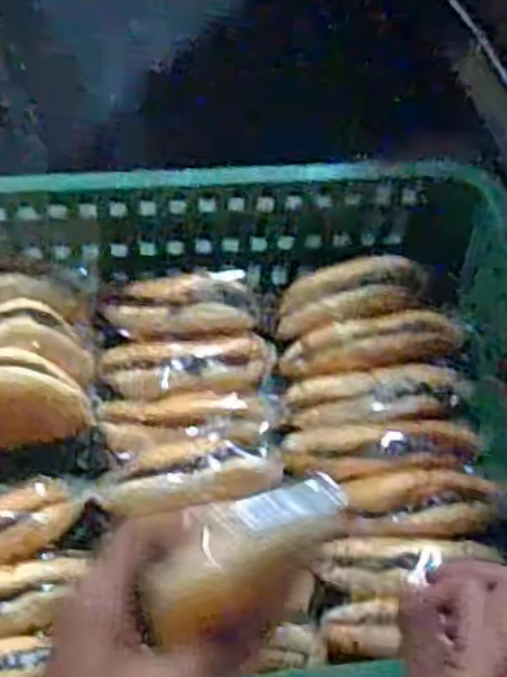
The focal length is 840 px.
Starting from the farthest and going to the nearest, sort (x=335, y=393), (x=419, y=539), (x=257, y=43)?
1. (x=257, y=43)
2. (x=335, y=393)
3. (x=419, y=539)

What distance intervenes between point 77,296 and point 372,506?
0.31 metres

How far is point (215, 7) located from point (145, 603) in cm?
126.0

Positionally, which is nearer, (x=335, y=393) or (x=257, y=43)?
(x=335, y=393)

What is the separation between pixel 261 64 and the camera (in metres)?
1.45

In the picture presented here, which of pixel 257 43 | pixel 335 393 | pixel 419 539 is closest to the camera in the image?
pixel 419 539

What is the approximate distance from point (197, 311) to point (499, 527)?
0.30 meters

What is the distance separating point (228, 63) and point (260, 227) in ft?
2.53

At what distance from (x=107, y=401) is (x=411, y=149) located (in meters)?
0.86

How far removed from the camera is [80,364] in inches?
27.76

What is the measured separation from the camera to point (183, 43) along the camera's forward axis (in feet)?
4.75

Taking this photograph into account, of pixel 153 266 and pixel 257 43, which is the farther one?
pixel 257 43

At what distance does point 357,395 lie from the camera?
71.1cm

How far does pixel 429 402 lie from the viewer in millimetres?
698

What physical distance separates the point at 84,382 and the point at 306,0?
0.94 metres

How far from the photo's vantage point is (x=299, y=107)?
56.59 inches

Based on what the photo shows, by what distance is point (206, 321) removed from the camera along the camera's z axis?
723mm

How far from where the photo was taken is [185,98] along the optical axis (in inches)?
57.04

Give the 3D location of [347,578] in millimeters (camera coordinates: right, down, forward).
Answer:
(70, 179, 614)

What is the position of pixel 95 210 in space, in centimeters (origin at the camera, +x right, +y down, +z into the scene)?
(-13.1, -10.2, 71.0)

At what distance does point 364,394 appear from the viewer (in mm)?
710

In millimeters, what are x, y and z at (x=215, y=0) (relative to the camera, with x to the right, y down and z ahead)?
(-66, -523, 1449)
